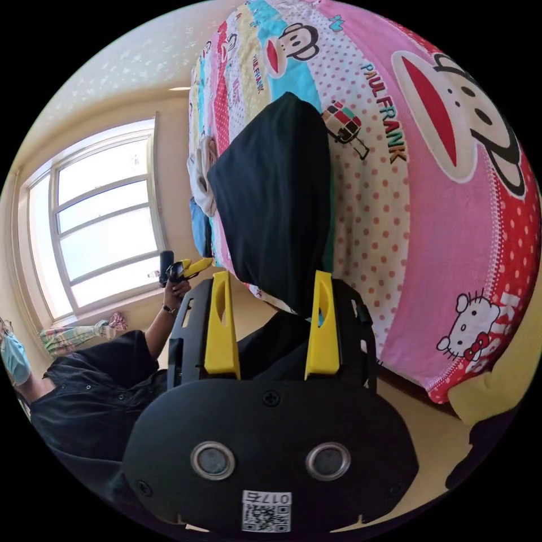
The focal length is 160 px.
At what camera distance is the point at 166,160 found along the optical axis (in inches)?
42.13

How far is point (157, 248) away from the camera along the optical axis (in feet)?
4.972

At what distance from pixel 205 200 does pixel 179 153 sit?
1.156 m

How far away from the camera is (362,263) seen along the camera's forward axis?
189mm

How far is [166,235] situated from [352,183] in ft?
5.616

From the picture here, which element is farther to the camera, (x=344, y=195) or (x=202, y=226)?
(x=202, y=226)

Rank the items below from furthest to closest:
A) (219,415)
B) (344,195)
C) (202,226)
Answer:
(202,226)
(344,195)
(219,415)

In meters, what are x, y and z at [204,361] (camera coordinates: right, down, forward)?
(-0.031, 0.038, 0.063)

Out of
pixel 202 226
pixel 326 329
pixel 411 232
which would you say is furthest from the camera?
pixel 202 226

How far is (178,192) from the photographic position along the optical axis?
1.263 m

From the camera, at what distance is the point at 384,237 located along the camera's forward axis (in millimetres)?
155

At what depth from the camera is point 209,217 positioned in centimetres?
82.5

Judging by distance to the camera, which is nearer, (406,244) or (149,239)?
(406,244)

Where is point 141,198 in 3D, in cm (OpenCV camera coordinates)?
(-141.6, -85.7, 123.8)

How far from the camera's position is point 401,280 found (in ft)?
0.485

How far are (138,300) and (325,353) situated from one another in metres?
1.981

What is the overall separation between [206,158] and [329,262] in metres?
0.646

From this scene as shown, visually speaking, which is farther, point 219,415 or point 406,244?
point 406,244

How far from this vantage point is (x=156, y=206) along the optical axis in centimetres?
121.8

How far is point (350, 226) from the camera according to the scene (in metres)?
0.189

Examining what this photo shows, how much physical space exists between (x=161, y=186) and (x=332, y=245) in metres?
1.713

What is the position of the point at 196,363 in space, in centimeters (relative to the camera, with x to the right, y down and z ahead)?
(-3.4, 3.8, 6.0)

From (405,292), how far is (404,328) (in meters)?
0.047
